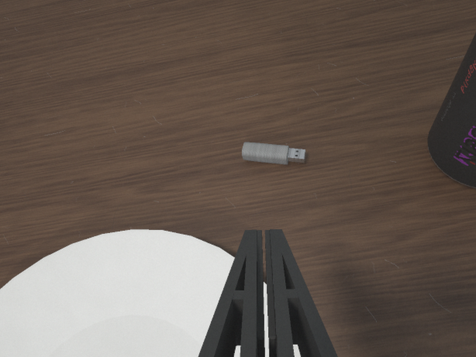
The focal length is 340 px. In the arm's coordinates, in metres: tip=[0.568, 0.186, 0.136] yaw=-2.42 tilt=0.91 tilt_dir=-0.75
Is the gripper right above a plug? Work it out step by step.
Plug: at (272, 153)
Spot straight below the gripper: (291, 307)
Gap right in the picture ≈ -0.006 m
Gap up in the picture ≈ 0.102 m
Picture right, in the arm's axes = (cos(yaw), sin(yaw)) = (cos(-2.42), sin(-2.42)) = (-0.751, -0.661)
Picture up, in the arm's axes = (-sin(yaw), cos(yaw)) = (0.661, -0.751)
Move = gap right × picture right + gap up × picture up = -0.006 × (-0.751, -0.661) + 0.102 × (0.661, -0.751) = (0.072, -0.073) m
Target = tip + move = (0.568, 0.186) + (0.072, -0.073) = (0.640, 0.113) m
Distance to move = √(0.072² + (-0.073)²) = 0.103 m
Lined up (within 0.02 m)? 0.103 ≥ 0.02, so no
